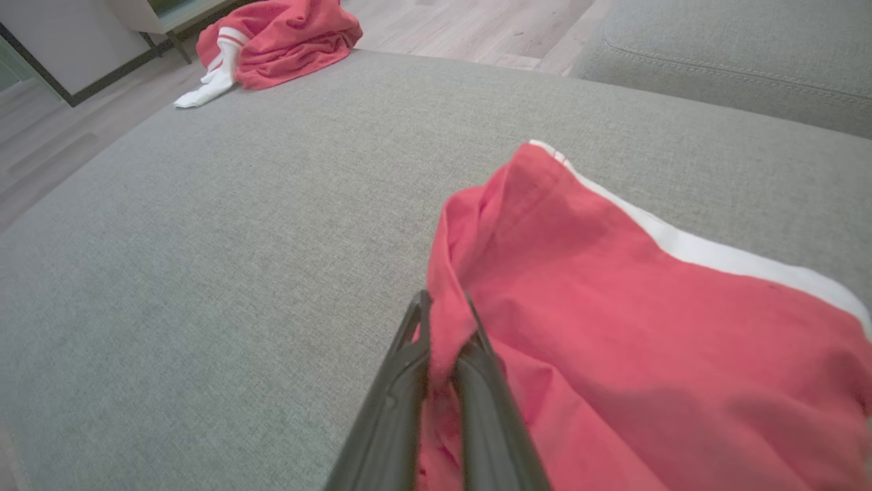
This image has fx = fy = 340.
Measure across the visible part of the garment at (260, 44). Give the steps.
Physical span: about 20.3 cm
Edge pixels: (201, 60), (356, 20)
Span in the image = sqrt((356 - 201)^2 + (60 - 20)^2) = 160 px
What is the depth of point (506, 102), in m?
0.27
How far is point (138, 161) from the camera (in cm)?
32.4
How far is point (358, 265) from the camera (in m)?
0.19
